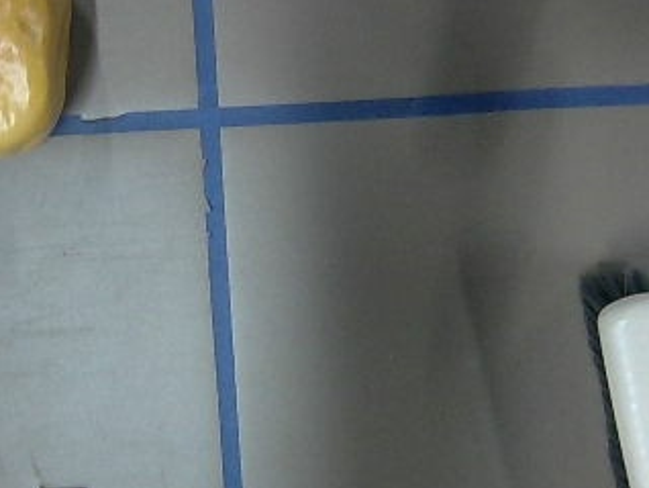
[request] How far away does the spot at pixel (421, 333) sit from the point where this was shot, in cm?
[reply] 49.7
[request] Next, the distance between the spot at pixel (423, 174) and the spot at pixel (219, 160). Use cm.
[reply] 10.3
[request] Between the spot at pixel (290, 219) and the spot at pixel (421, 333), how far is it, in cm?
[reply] 9.1
